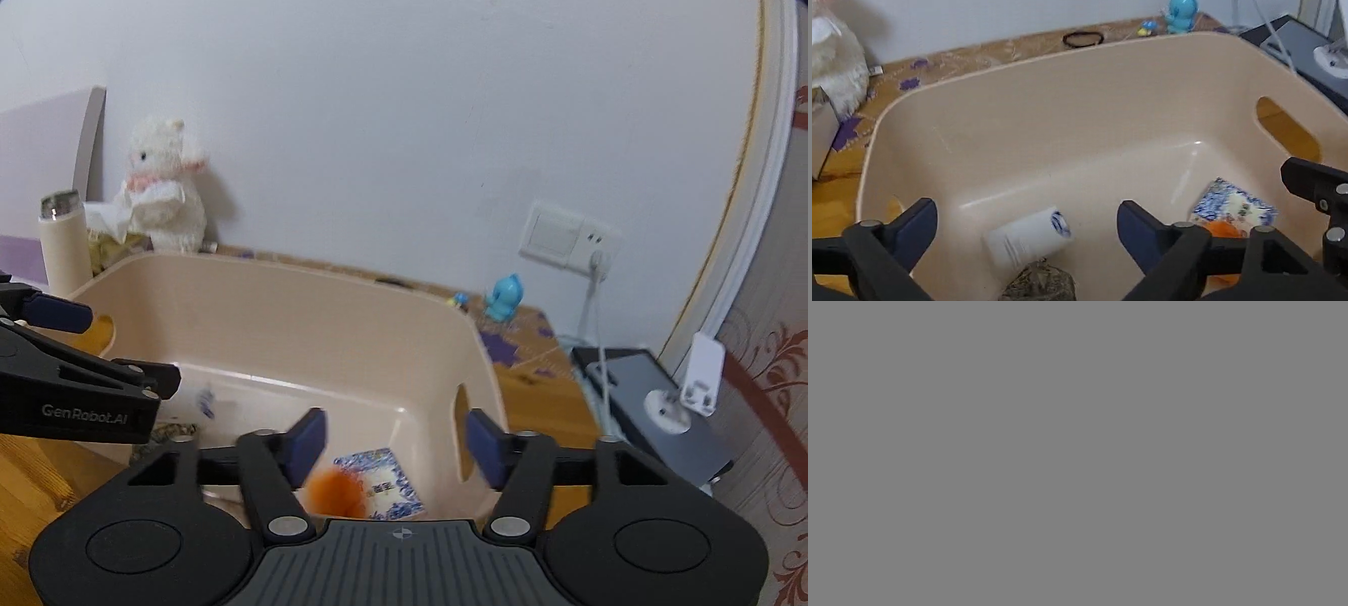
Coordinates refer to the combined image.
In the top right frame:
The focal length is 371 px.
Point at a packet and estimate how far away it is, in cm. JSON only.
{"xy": [1233, 207], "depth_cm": 25.4}
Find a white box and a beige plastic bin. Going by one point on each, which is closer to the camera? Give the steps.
White box: at (1029, 238), depth ≈ 26.0 cm
Beige plastic bin: at (1077, 91), depth ≈ 28.9 cm
Depths: 26.0 < 28.9
Closer to the camera: white box
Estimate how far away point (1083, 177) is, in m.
0.324
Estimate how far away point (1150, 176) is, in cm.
31.9
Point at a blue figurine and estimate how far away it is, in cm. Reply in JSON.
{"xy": [1179, 17], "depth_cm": 53.3}
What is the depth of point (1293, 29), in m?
0.609
